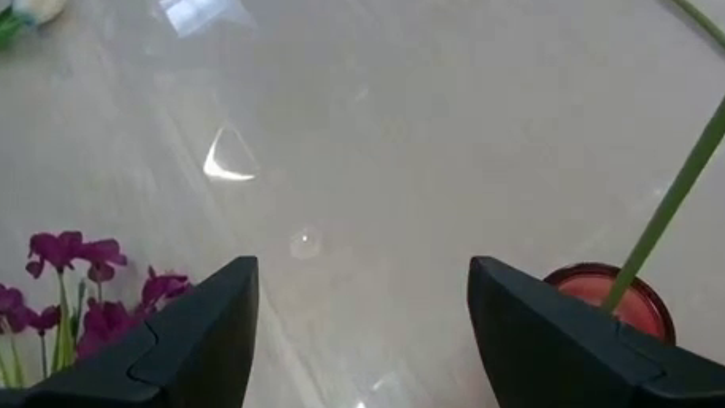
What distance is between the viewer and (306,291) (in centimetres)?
29.8

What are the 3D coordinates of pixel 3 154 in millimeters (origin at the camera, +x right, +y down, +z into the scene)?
(-290, -40, 393)

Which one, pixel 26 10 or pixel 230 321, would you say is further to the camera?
pixel 26 10

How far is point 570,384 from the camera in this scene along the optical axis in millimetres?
74

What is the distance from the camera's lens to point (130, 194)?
1.148ft

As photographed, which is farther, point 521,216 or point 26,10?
point 26,10

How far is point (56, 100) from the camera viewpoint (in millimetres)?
402

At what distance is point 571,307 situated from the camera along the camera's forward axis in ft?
0.270

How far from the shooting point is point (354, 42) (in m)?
0.356

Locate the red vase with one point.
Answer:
(611,300)

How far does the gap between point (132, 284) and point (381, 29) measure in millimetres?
240

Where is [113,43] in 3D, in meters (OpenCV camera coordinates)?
(-0.208, -0.134, 0.411)

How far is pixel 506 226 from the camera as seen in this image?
287mm

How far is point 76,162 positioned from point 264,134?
153mm

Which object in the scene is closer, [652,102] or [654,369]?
[654,369]

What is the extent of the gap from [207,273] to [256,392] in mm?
79

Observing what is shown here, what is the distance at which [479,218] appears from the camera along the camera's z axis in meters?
0.292

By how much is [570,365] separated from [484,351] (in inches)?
1.10
